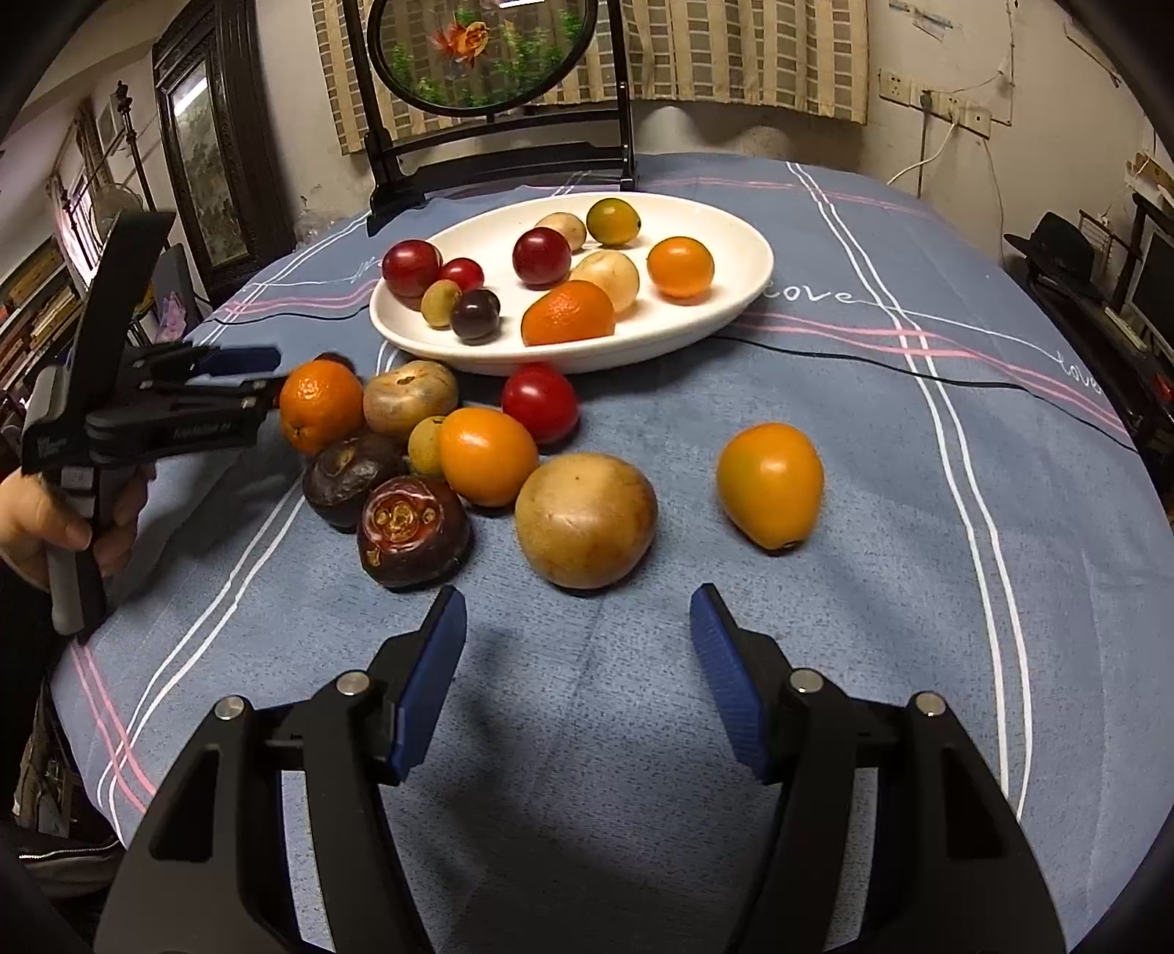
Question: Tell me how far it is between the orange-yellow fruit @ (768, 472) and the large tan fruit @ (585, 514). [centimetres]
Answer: 5.8 cm

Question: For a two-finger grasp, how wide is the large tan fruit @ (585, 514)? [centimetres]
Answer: 4.3 cm

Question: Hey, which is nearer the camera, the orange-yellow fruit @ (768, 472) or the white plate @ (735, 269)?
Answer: the orange-yellow fruit

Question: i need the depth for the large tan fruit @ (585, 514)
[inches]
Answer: 5.0 in

